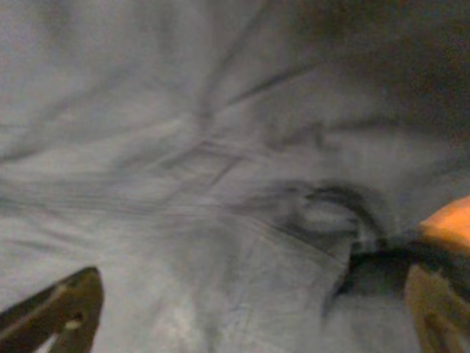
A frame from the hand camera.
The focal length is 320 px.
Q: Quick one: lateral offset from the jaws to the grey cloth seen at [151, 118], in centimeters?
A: 6.7 to the left
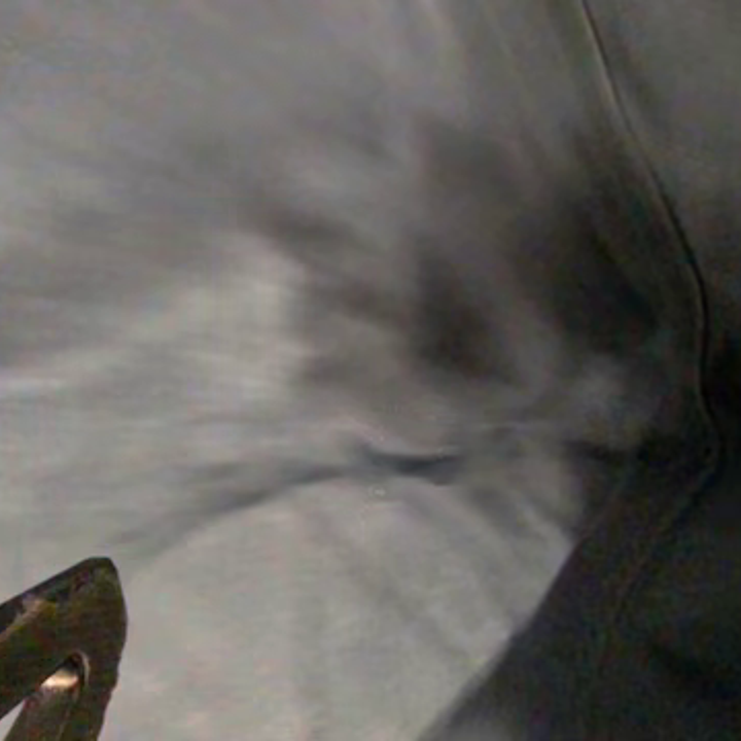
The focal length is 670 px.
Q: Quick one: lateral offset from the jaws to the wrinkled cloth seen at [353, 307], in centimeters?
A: 2.0 to the left
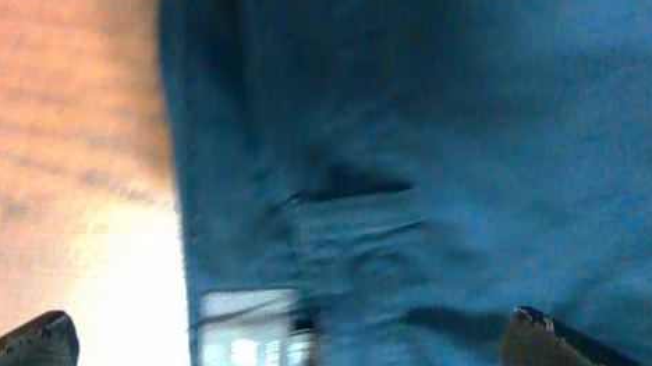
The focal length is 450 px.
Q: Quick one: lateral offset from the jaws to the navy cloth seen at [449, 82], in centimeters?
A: 6.3 to the right
